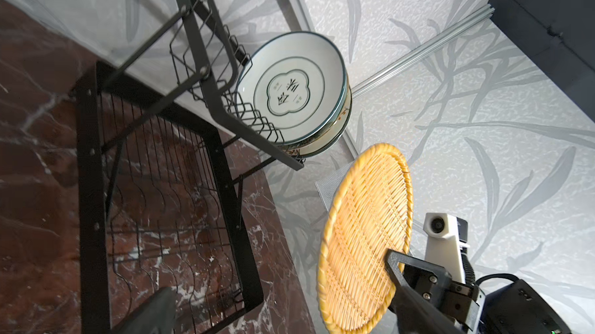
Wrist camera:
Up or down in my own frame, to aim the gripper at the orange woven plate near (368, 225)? down
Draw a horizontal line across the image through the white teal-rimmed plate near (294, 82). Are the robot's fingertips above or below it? below
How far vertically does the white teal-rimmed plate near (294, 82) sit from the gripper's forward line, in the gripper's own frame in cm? up by 4.4
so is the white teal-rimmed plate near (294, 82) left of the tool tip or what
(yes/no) no
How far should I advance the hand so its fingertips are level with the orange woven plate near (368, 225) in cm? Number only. 11.8
